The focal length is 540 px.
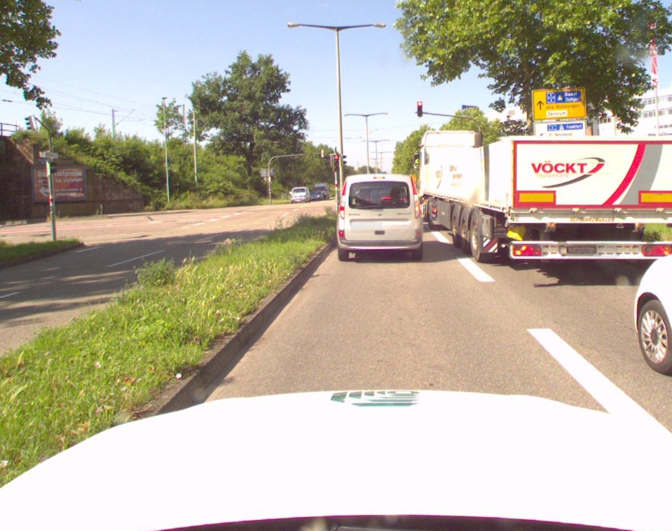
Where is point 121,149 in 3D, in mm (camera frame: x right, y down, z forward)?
(-19478, -10545, 49850)

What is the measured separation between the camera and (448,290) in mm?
8023

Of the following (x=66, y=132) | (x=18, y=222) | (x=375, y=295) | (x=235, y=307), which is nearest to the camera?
(x=235, y=307)

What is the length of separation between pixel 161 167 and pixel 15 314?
157ft

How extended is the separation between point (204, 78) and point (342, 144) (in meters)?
56.8

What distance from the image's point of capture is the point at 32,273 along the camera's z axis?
42.2 ft

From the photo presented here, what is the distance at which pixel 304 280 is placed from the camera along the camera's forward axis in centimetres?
910

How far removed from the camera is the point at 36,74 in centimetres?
1808

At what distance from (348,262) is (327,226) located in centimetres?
607

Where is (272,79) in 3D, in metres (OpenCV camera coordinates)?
(-8.99, -25.96, 74.81)

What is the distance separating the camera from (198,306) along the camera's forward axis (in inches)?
243

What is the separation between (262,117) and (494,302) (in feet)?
230

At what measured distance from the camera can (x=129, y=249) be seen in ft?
57.0

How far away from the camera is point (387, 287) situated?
26.8 feet

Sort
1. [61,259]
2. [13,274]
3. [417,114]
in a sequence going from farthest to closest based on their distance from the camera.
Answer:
1. [417,114]
2. [61,259]
3. [13,274]

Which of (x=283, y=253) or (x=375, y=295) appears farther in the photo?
(x=283, y=253)

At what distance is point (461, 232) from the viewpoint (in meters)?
12.4

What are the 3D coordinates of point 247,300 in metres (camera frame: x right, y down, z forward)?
(-1.01, 0.37, 6.50)

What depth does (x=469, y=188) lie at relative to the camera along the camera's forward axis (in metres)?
10.9

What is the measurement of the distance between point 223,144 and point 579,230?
7353 centimetres

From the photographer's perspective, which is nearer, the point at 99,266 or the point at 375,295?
the point at 375,295

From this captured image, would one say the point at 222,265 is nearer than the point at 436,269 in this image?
Yes

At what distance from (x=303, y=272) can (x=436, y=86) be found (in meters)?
15.9
